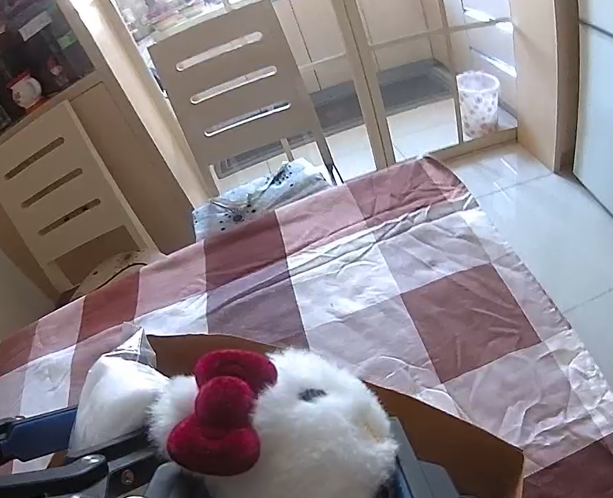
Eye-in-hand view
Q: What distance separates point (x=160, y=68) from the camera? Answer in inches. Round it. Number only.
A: 41
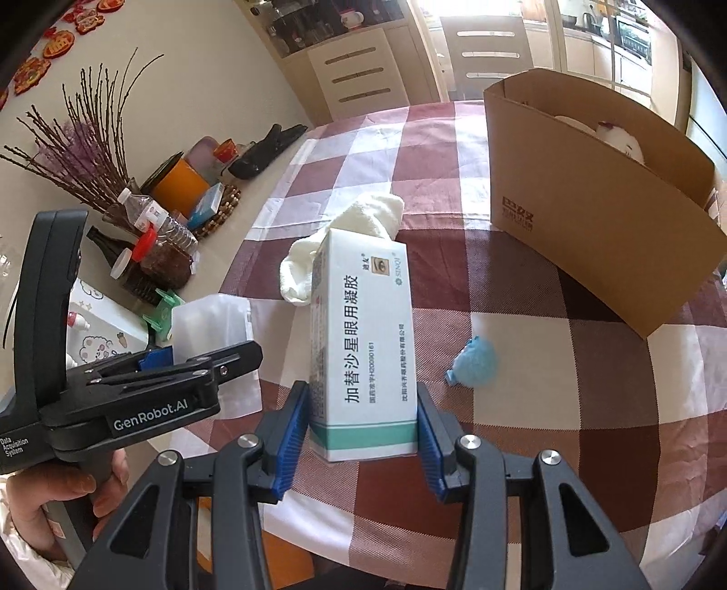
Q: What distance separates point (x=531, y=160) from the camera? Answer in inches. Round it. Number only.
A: 7
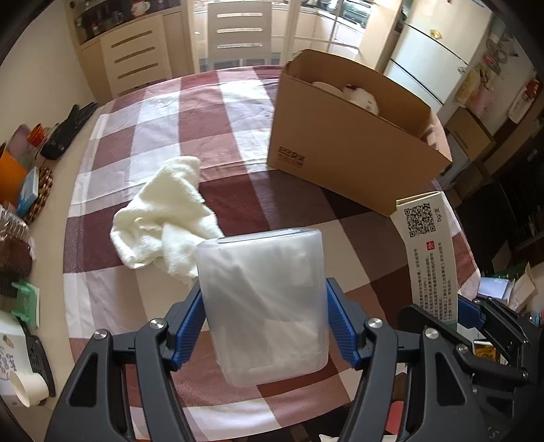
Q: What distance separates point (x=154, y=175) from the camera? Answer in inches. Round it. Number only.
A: 10
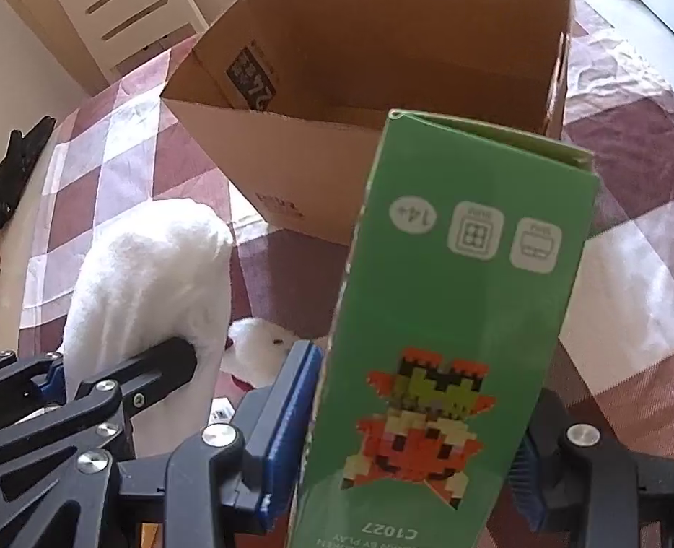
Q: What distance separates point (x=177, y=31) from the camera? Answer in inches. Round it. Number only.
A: 43
